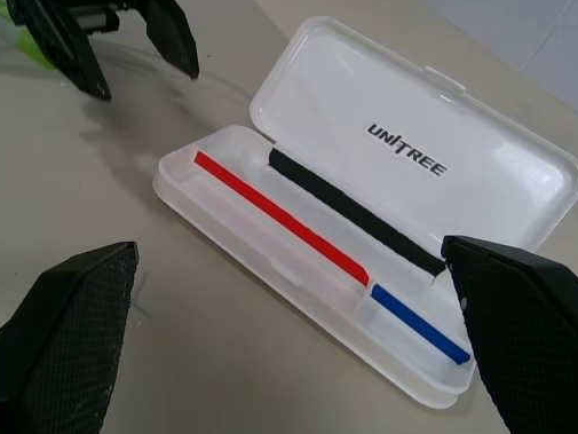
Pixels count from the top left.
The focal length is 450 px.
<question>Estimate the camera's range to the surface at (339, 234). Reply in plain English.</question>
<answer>Along the camera's viewing axis, the surface at (339, 234) is 28.6 centimeters out.</answer>
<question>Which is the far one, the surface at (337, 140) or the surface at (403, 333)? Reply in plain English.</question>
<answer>Out of the surface at (337, 140) and the surface at (403, 333), the one further from the camera is the surface at (337, 140).</answer>
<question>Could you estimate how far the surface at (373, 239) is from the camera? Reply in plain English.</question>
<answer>The surface at (373, 239) has a depth from the camera of 29.6 centimeters.</answer>
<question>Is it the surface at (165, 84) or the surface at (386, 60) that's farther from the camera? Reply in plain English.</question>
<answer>Between the surface at (165, 84) and the surface at (386, 60), the more distant from the lens is the surface at (165, 84).</answer>
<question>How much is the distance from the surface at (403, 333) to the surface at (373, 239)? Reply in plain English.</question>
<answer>A string stretched from the surface at (403, 333) to the surface at (373, 239) would measure 7.1 centimeters.</answer>
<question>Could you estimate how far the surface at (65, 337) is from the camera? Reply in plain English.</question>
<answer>In this image, the depth of the surface at (65, 337) is roughly 6.3 centimeters.</answer>
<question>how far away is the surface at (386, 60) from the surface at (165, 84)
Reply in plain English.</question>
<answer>Measured point to point, the surface at (165, 84) and the surface at (386, 60) are 17.2 centimeters apart.</answer>
